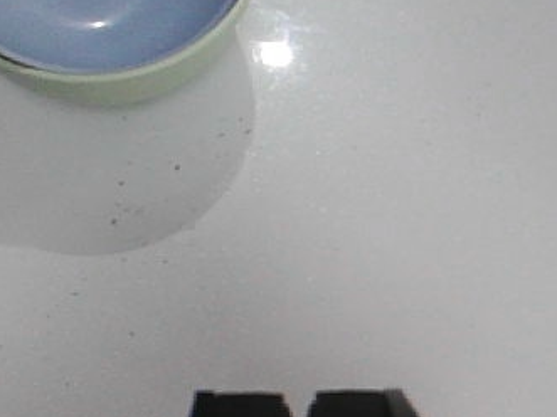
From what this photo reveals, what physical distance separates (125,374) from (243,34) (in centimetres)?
16.4

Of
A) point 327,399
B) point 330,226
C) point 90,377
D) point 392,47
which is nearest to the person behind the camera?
point 327,399

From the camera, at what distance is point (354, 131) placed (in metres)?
0.37

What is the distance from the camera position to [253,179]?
35.6cm

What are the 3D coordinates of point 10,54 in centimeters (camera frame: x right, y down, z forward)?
(-9.8, -5.6, 30.6)

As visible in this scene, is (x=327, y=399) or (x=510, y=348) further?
(x=510, y=348)

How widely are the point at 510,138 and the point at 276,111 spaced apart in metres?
0.10

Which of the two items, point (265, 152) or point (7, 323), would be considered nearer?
point (7, 323)

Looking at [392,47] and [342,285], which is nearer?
[342,285]

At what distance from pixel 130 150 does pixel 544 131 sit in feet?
0.60

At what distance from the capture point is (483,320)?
336 millimetres

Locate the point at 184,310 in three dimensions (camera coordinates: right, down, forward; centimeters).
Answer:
(-3.8, 4.1, 33.2)

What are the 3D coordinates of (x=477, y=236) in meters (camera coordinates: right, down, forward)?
(0.084, 0.012, 0.350)

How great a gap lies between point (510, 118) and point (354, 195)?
0.269ft

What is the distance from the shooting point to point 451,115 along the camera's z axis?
37.3cm

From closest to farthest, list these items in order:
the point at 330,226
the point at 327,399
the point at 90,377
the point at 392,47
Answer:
the point at 327,399
the point at 90,377
the point at 330,226
the point at 392,47

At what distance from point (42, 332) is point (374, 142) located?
161 millimetres

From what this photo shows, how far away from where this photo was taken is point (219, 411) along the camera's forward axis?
10.7cm

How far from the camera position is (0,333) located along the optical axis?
325 millimetres

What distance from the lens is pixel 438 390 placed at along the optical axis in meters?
0.32

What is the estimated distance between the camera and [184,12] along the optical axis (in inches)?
14.07

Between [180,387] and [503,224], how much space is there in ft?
0.50

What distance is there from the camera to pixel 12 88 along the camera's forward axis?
368mm
